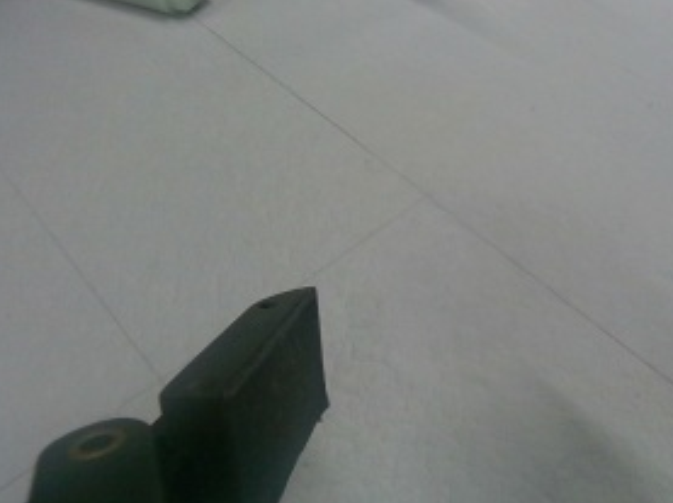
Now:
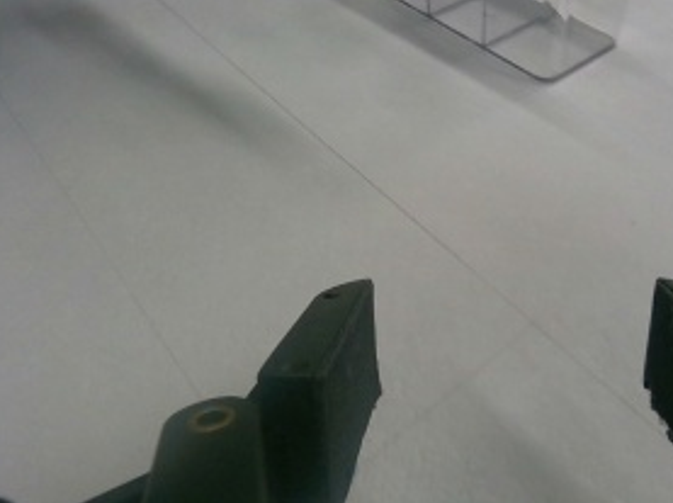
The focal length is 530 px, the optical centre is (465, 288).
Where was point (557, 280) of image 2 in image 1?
[456, 160]
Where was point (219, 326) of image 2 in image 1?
[104, 206]
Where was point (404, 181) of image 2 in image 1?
[306, 75]
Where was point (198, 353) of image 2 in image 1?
[79, 230]
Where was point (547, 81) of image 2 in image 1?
out of view
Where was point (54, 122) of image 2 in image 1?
out of view
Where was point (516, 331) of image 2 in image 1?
[411, 205]
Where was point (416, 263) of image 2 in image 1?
[314, 147]
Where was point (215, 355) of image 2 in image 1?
[97, 232]
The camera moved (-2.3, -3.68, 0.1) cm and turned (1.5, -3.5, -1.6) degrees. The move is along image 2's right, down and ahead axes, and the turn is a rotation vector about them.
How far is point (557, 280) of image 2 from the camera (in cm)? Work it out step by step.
Match in image 1: (456, 160)
Lens distortion: small
Corrected for the turn = (456, 160) rotated by (-1.5, 3.5, 1.6) degrees = (492, 175)
Shift in y = 175 - 280 = -105 px
Pixels from centre = 175 - 288 = -113 px
Depth = (focal length * move down - pixels from centre * move ahead) / shift = (530 * (-3.68) - (-113) * 0.1) / (-105) = (-1950.4 - (-11.3)) / (-105) = -1939.1 / (-105) = 18.5 cm
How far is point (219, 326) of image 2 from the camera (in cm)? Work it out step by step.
Match in image 1: (104, 206)
Lens distortion: small
Corrected for the turn = (104, 206) rotated by (-1.5, 3.5, 1.6) degrees = (153, 214)
Shift in y = 214 - 326 = -112 px
Pixels from centre = 214 - 288 = -74 px
Depth = (focal length * move down - pixels from centre * move ahead) / shift = (530 * (-3.68) - (-74) * 0.1) / (-112) = (-1950.4 - (-7.4)) / (-112) = -1943 / (-112) = 17.3 cm
